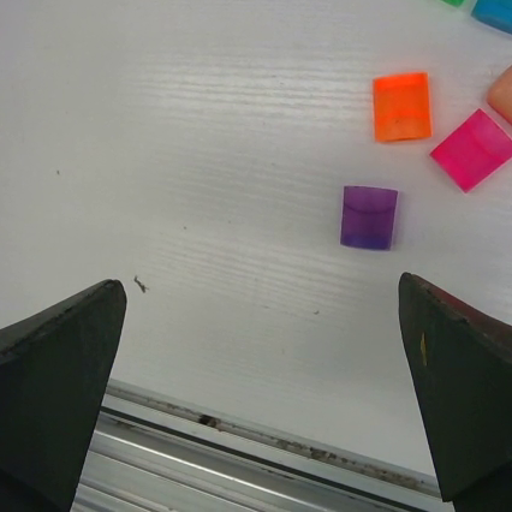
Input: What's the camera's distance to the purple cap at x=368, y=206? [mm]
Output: Around 235mm.
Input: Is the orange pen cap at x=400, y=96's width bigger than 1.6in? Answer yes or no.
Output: no
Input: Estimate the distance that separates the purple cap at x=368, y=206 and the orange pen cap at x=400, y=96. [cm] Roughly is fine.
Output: Looks like 5cm.
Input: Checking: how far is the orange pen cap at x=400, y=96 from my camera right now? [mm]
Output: I'd estimate 223mm.
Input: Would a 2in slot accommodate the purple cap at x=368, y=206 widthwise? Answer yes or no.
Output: yes
